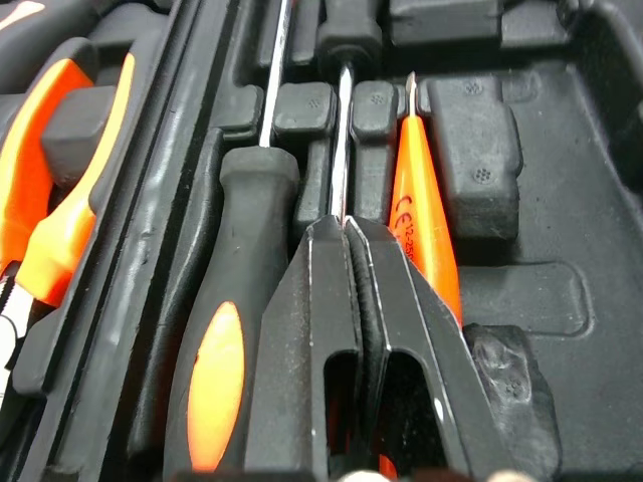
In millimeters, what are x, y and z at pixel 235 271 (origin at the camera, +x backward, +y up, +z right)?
(-95, -8, -21)

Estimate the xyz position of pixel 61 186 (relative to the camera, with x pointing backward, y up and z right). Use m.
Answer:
(-0.134, 0.018, -0.088)

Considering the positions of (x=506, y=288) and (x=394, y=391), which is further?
(x=506, y=288)

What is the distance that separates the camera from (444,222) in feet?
0.323

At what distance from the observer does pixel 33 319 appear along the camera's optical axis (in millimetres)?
107

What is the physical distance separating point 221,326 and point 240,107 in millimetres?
71

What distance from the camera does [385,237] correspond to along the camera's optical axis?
0.080 meters

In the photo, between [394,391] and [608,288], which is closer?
[394,391]

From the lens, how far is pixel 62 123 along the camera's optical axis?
0.435ft

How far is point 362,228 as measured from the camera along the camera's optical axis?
0.283 ft

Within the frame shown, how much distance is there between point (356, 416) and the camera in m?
0.065

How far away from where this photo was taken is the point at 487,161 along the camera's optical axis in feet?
0.327

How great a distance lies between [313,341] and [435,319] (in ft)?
0.065

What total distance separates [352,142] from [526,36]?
0.069 metres

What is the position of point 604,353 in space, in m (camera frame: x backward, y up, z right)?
(-0.091, -0.027, 0.066)

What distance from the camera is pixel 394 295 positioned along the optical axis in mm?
64

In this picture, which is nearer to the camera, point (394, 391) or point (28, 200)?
point (394, 391)

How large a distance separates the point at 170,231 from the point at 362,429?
2.74 inches

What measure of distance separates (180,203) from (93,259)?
26mm

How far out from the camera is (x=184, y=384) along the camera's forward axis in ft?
0.273

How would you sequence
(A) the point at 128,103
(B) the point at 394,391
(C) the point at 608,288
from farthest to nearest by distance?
1. (A) the point at 128,103
2. (C) the point at 608,288
3. (B) the point at 394,391

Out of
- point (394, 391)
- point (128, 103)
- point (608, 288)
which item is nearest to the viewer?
point (394, 391)

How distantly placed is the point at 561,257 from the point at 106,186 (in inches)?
4.90
